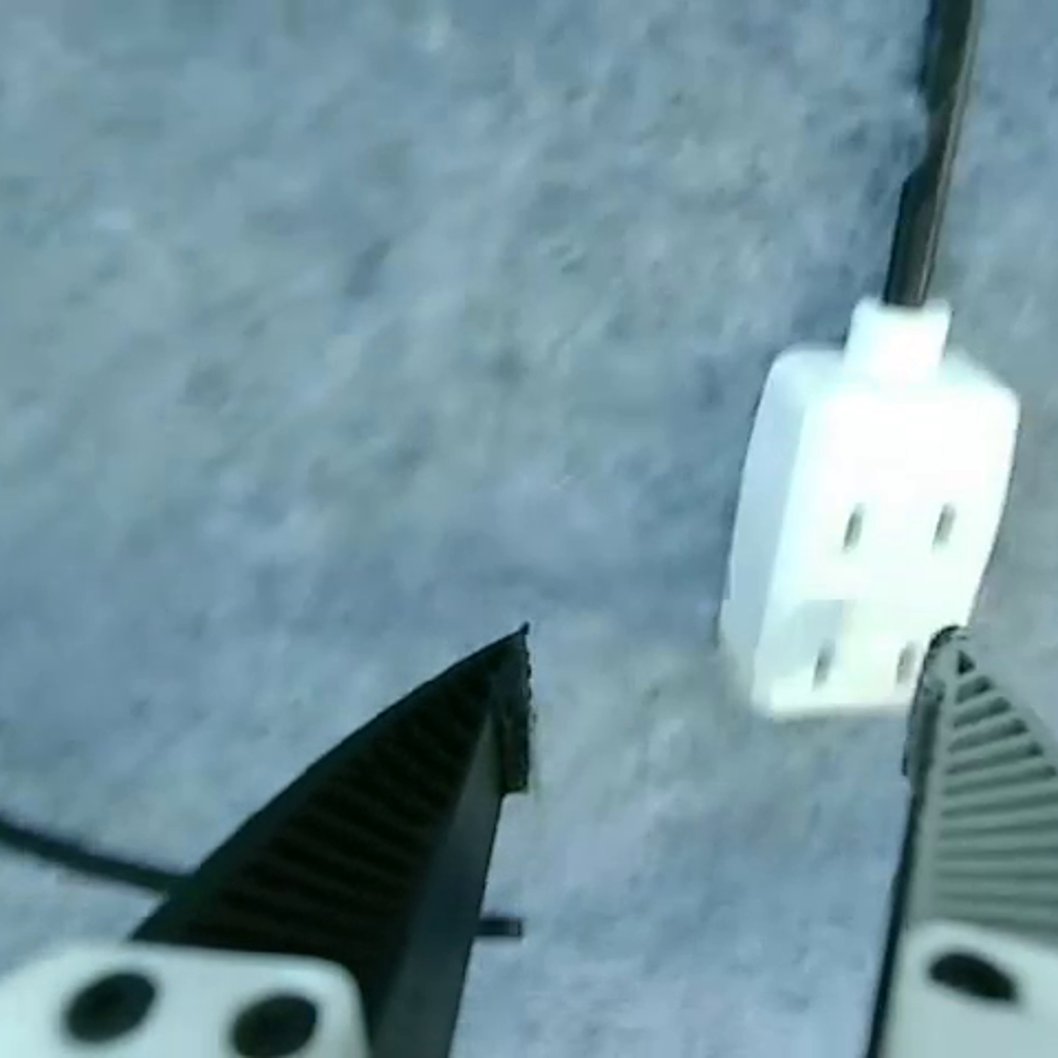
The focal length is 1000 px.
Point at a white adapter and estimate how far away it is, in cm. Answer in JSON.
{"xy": [880, 457], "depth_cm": 12.4}
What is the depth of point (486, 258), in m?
0.119
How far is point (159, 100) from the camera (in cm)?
10.4
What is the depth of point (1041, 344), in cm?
13.8
